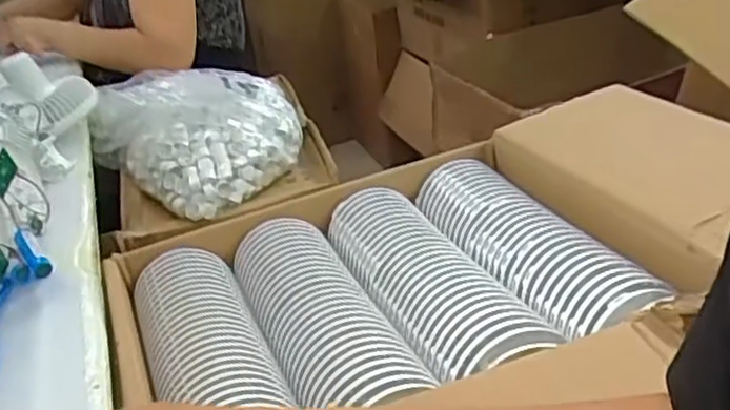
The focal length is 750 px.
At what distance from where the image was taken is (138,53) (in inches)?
52.00

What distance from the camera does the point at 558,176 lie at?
2.667 ft

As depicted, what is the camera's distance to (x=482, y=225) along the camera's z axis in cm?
78.7

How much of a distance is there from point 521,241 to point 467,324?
0.134 metres

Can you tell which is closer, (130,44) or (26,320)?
(26,320)

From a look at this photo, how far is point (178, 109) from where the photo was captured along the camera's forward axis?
1046mm

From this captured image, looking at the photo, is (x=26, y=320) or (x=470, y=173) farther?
(x=470, y=173)

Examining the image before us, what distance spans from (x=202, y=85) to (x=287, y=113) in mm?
128

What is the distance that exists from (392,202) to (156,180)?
33.9 centimetres

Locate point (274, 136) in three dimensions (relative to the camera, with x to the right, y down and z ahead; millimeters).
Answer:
(-126, -95, 1042)

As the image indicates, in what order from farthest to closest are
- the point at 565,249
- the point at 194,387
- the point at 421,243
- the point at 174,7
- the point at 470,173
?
the point at 174,7, the point at 470,173, the point at 421,243, the point at 565,249, the point at 194,387

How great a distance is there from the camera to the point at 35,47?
135.9cm

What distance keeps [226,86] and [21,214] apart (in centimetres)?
41.4

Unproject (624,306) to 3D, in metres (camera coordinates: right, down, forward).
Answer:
(0.214, 0.084, 0.621)

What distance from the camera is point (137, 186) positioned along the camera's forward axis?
1.039m

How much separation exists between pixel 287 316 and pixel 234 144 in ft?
1.131

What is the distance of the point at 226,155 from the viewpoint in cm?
98.4

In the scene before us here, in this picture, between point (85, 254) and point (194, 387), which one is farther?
point (85, 254)

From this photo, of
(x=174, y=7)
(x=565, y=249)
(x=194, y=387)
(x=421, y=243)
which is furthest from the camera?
(x=174, y=7)

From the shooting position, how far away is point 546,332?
60.9 centimetres

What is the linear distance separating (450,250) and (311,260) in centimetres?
15.0

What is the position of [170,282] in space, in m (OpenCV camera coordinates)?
(-0.201, 0.080, 0.777)

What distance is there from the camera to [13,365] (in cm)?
59.1
